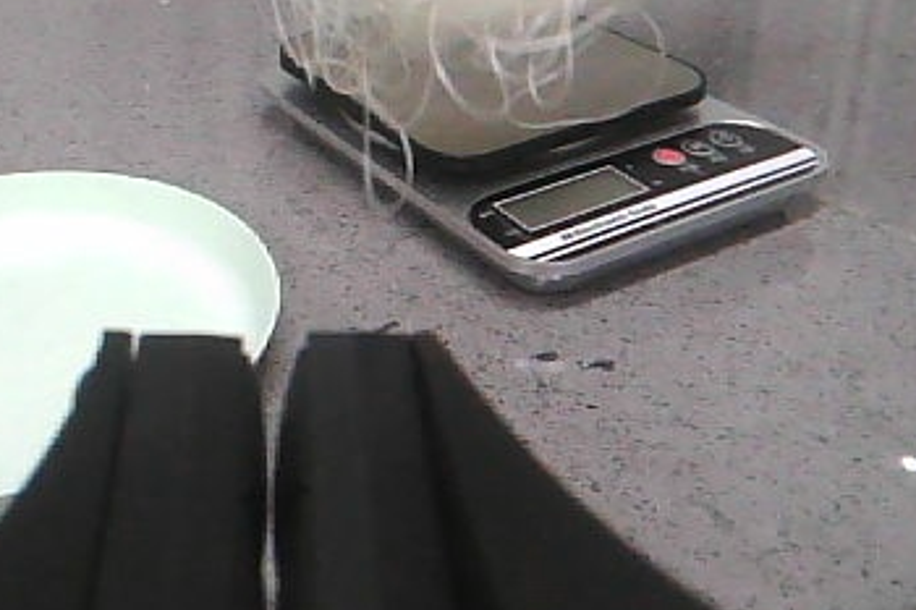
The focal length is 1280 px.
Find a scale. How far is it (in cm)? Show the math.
Location: (569, 208)
Edge pixels: (373, 178), (820, 150)
Size in the image = √((820 − 373)² + (178 − 150)²) = 448 px
Physical size ≈ 16.8 cm
Depth = focal length × physical size / size in the image = 1280 × 16.8 / 448 = 48.0 cm
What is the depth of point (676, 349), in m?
0.412
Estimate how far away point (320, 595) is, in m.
0.082
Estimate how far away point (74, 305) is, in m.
0.451
